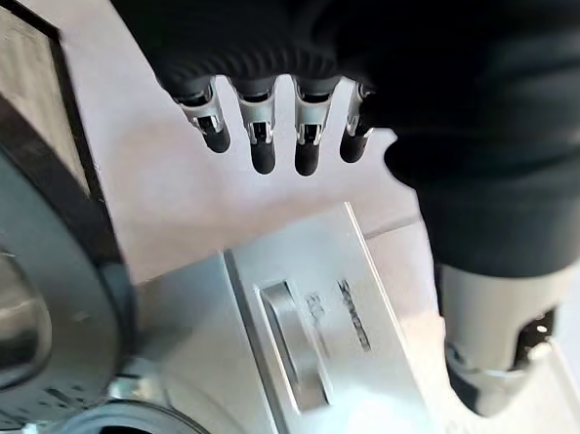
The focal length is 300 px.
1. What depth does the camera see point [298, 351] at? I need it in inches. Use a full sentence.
Measured from the camera, point [298, 351] is 11 in away.
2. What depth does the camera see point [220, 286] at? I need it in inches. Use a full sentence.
Measured from the camera, point [220, 286] is 12 in away.
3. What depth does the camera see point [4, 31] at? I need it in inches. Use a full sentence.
Measured from the camera, point [4, 31] is 33 in away.
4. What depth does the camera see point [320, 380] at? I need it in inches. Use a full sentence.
Measured from the camera, point [320, 380] is 11 in away.
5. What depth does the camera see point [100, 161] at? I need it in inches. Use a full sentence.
Measured from the camera, point [100, 161] is 35 in away.
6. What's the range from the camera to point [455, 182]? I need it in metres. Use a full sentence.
From the viewpoint of this photo, point [455, 182] is 0.06 m away.
